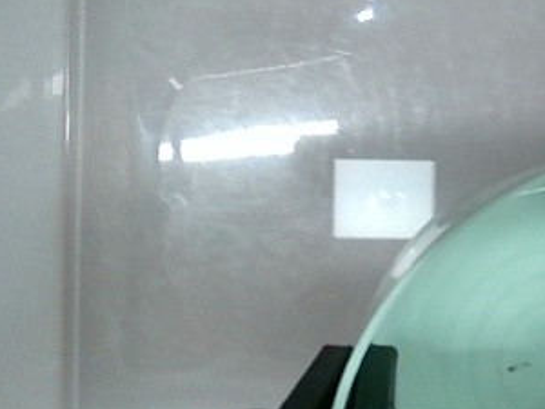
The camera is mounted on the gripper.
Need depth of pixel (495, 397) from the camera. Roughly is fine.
0.19 m

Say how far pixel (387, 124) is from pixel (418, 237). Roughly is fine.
0.14 m

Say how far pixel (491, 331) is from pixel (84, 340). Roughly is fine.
0.22 m

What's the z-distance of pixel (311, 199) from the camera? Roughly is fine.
0.32 m

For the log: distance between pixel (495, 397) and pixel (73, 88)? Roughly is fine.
0.23 m

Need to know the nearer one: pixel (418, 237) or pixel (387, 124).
Pixel (418, 237)

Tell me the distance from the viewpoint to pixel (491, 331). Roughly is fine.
0.18 m

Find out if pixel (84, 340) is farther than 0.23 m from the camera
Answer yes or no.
Yes

